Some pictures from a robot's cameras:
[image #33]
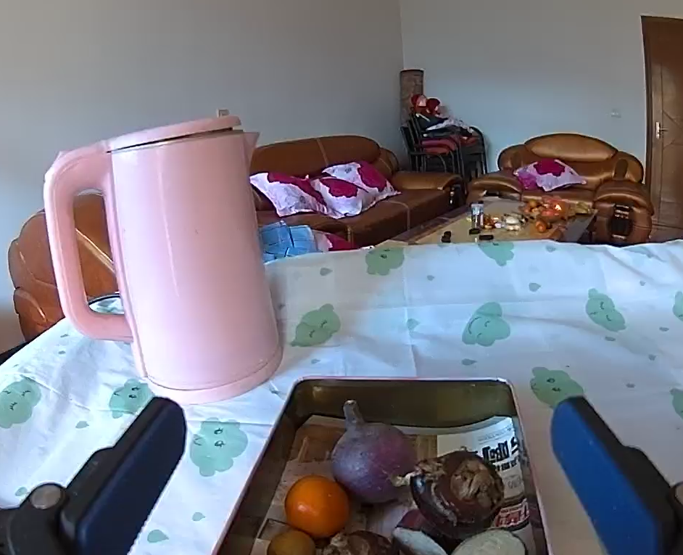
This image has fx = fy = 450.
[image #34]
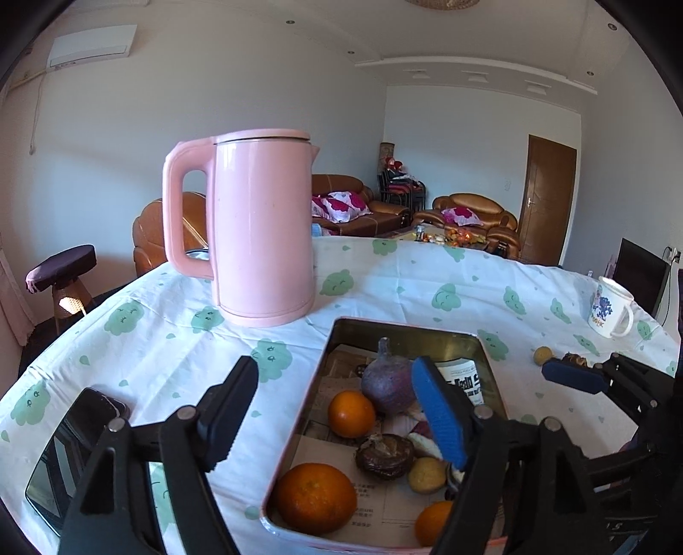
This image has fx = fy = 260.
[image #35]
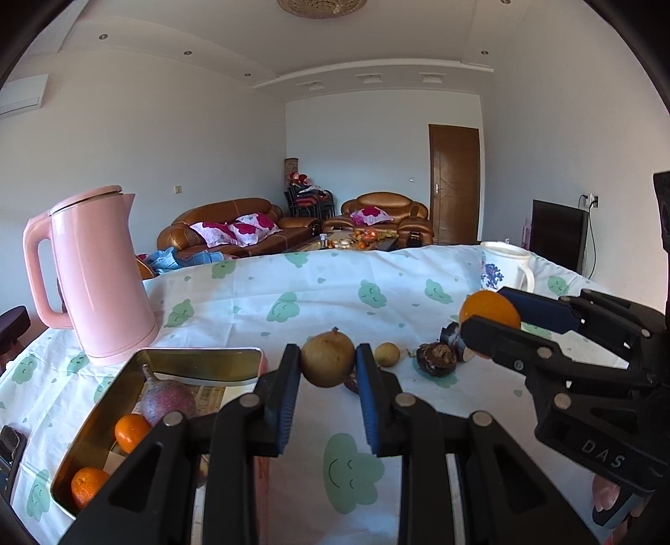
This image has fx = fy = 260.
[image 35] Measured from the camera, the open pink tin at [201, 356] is 22.3 centimeters away.
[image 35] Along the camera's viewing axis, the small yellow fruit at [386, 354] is 25.7 centimeters out.
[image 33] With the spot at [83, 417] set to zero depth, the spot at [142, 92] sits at 196.6 centimeters.
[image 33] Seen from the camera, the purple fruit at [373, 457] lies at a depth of 22.5 centimeters.
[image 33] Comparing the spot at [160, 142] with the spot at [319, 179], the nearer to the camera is the spot at [160, 142].
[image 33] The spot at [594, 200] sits 288.5 centimeters from the camera.
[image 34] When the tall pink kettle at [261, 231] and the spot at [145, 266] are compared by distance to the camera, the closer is the tall pink kettle at [261, 231].
